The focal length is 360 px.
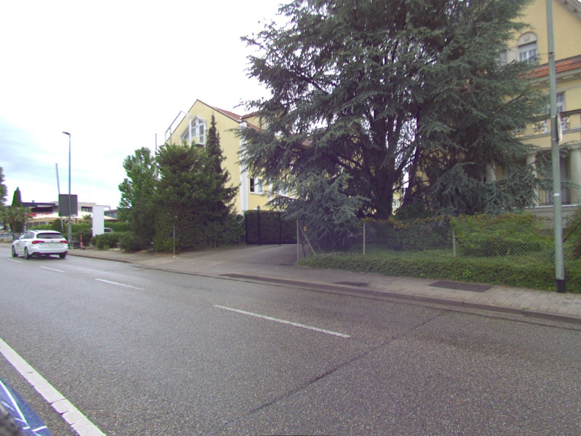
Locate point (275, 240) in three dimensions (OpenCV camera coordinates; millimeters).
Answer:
(-1030, 1450, 24337)

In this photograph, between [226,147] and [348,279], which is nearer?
[348,279]

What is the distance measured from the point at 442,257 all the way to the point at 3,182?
322 feet

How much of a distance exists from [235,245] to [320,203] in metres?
11.0

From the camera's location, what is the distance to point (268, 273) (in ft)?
39.2

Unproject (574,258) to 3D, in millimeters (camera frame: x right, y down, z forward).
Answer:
(6795, 938, 8531)

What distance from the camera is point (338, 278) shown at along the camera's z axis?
414 inches

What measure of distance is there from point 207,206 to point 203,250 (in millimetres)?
2337

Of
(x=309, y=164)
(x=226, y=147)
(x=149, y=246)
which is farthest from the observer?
(x=226, y=147)

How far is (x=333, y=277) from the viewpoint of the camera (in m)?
10.5

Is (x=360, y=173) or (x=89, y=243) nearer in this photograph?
(x=360, y=173)

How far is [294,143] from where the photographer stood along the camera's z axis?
43.9 feet

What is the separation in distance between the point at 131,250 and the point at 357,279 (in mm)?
15942

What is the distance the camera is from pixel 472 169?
45.5 ft

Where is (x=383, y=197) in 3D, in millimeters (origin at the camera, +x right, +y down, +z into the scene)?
(4144, -907, 16027)

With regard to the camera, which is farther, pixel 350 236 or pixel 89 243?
pixel 89 243

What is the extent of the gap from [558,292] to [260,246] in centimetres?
1598

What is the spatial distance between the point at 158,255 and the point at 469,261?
51.2 feet

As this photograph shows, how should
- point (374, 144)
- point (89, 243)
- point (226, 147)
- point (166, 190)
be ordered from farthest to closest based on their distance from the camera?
1. point (226, 147)
2. point (89, 243)
3. point (166, 190)
4. point (374, 144)

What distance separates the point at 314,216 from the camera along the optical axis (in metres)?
12.2

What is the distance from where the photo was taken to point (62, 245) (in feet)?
60.2

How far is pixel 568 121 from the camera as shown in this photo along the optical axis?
60.2 ft

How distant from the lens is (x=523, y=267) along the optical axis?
26.7 ft
